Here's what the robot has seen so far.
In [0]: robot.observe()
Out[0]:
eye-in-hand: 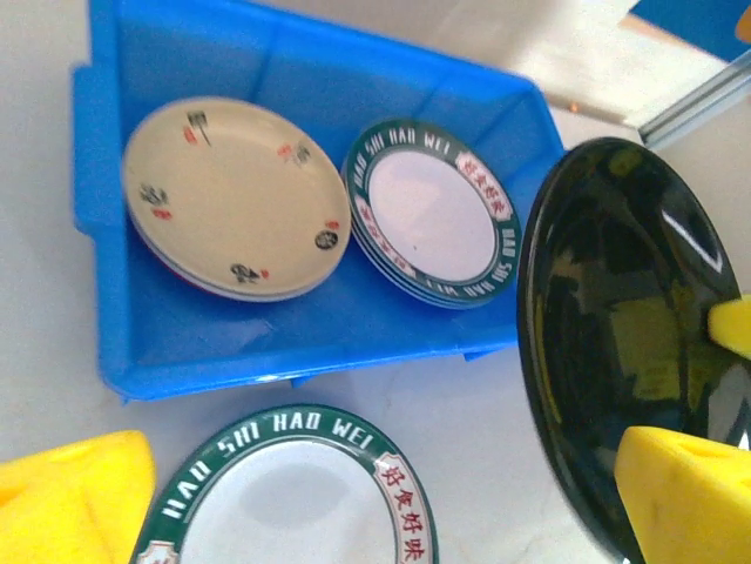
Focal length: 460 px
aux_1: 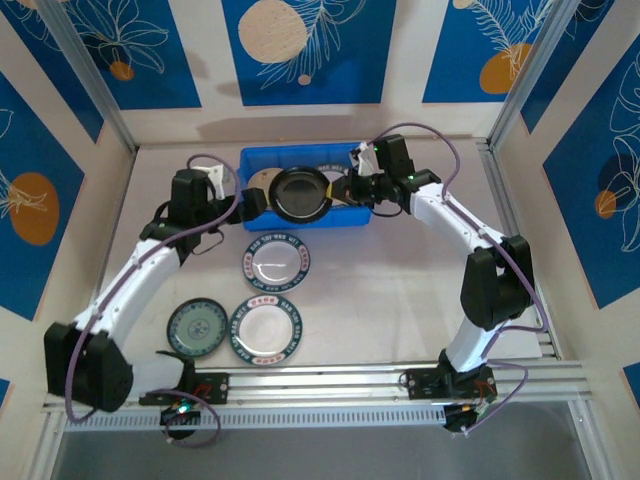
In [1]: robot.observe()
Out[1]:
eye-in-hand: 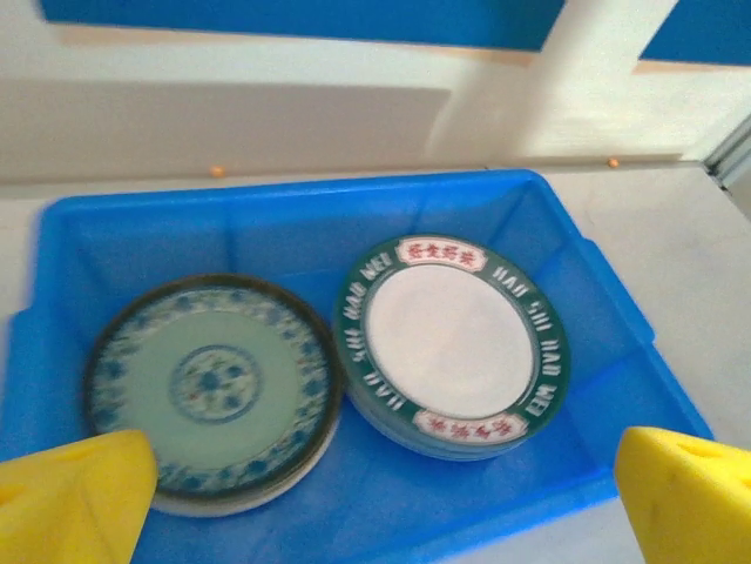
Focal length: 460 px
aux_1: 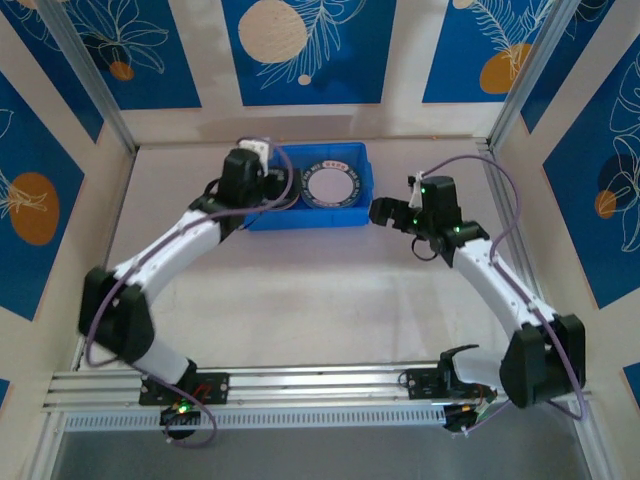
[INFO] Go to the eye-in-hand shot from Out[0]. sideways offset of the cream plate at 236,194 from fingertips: Left 0.101 m
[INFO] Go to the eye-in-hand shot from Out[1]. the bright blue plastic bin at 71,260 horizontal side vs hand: Left
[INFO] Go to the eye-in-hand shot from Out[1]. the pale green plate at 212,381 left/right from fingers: Left 0.105 m
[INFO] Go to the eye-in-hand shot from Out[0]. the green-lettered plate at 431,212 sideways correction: Right 0.044 m
